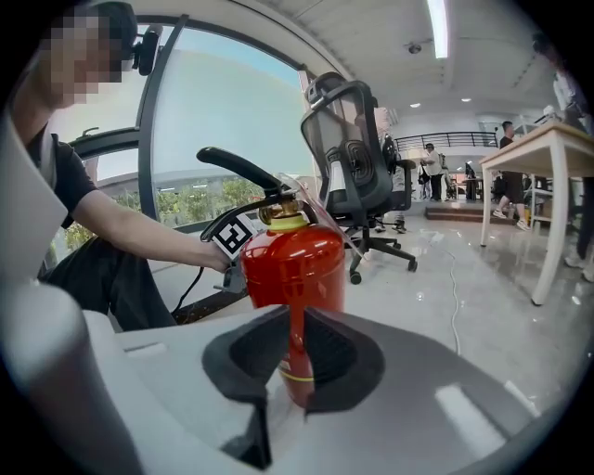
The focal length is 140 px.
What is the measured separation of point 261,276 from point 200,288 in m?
0.63

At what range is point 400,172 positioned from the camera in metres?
0.65

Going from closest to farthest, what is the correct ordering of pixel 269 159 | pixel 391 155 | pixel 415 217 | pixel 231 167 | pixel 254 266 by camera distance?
pixel 231 167
pixel 254 266
pixel 391 155
pixel 269 159
pixel 415 217

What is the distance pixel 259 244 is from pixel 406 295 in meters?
0.71

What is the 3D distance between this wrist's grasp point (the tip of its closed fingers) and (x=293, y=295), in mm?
23

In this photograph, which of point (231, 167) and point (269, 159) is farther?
point (269, 159)

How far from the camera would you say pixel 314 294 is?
0.13 metres

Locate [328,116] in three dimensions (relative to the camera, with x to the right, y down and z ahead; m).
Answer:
(0.166, -0.667, 0.617)

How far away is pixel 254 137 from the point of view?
1033 millimetres

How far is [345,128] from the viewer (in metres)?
0.60

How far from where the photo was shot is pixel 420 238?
1.17m

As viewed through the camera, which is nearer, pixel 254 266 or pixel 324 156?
pixel 254 266

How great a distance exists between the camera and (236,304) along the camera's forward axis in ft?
2.14

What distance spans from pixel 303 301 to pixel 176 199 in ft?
3.30

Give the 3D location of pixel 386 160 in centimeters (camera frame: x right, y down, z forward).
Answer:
(45.0, -39.1, 58.8)

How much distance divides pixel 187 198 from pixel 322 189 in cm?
88.7

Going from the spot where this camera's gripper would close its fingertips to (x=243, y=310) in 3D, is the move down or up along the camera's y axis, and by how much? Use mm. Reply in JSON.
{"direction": "down", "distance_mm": 296}

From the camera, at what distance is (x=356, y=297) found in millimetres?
600

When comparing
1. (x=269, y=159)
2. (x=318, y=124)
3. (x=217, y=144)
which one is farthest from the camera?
(x=269, y=159)

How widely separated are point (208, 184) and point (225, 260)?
87.9cm

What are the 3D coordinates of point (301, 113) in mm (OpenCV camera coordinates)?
(43, -1517, 1378)

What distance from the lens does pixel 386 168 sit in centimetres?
56.9

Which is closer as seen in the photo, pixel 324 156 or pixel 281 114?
pixel 324 156

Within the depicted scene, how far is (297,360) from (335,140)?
89.9cm

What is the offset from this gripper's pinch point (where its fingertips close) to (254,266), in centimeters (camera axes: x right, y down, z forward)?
(-3.4, -2.6, 2.2)

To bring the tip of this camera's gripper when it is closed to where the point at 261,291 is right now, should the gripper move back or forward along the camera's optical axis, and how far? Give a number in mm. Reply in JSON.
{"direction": "forward", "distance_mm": 27}

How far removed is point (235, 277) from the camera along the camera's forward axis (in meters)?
0.25
